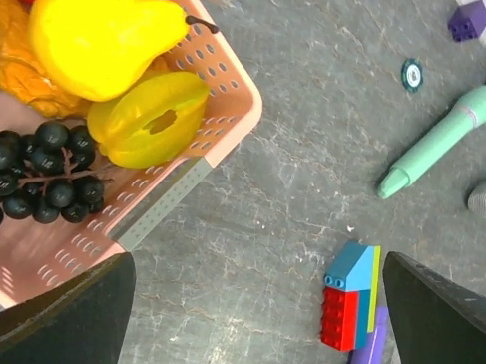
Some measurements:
[request] gripper pushed 0.29 meters where it points... still short of the blue block at x=349, y=271?
[reply] no
[request] Would the pink basket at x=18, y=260 remain out ahead of the end effector after it moves 0.058 meters forward?
[reply] yes
[request] How far apart are the fingertips and the red-and-blue toy brick at x=340, y=305, in m? Reply in plain English.
[reply] approx 0.322 meters
